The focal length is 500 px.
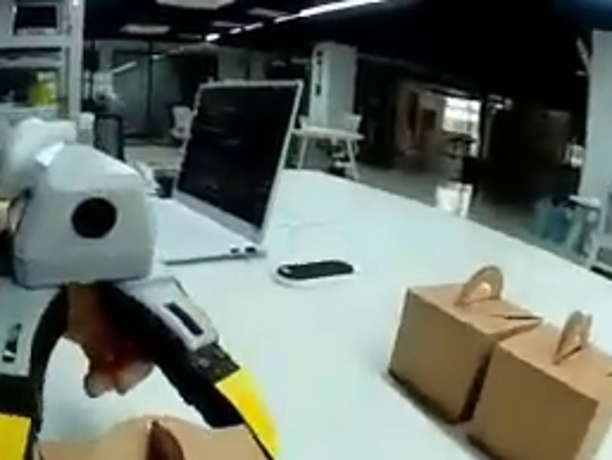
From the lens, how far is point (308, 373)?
1.435ft

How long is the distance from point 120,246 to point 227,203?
58.1cm

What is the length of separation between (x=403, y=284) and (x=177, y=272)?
1.057ft

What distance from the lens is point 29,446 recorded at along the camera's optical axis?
166 mm

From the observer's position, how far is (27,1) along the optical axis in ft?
9.960

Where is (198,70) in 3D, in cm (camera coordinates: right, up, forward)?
(-127.7, 206.9, 615.9)

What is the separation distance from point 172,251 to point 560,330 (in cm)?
51.6

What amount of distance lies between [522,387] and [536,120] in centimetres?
549.9

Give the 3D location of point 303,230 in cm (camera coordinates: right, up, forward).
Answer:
(-0.4, 0.0, 96.2)

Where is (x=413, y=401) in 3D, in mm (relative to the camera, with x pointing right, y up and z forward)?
(99, -142, 414)

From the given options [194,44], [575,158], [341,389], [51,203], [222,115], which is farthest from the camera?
[194,44]

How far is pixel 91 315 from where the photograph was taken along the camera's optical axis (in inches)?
10.43

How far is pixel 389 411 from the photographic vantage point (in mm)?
395

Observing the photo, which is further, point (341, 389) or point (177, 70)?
point (177, 70)

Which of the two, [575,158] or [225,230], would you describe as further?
[575,158]

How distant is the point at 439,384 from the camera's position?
0.403 meters

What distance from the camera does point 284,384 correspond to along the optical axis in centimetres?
41.0

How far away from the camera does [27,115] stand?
195.8cm

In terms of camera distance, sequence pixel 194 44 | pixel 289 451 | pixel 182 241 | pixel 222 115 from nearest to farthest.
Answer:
pixel 289 451, pixel 182 241, pixel 222 115, pixel 194 44

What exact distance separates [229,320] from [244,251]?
0.218 metres

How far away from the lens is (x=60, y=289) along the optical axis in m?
0.242

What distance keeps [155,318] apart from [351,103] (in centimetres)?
653.4

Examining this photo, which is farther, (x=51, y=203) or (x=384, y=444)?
(x=384, y=444)
